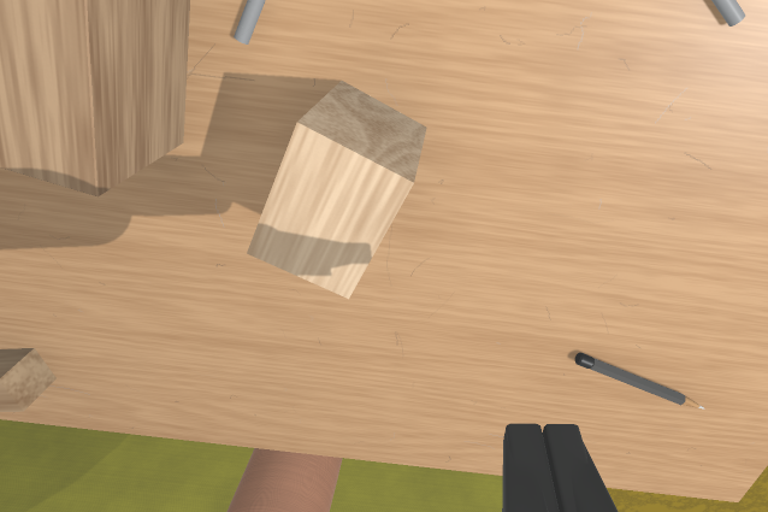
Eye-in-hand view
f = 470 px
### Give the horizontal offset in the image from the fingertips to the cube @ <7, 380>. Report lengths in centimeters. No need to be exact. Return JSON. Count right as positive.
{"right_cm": -29}

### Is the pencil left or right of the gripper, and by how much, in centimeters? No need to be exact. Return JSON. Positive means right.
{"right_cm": 10}

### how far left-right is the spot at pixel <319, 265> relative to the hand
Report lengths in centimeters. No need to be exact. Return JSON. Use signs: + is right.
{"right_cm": -7}

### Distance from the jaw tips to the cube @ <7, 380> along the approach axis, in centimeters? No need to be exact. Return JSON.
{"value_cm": 13}

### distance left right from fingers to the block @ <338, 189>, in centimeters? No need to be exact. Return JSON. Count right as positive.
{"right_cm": -6}

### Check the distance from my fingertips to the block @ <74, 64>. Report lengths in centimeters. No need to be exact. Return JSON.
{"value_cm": 18}

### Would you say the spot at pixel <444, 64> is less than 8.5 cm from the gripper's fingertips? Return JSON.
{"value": false}

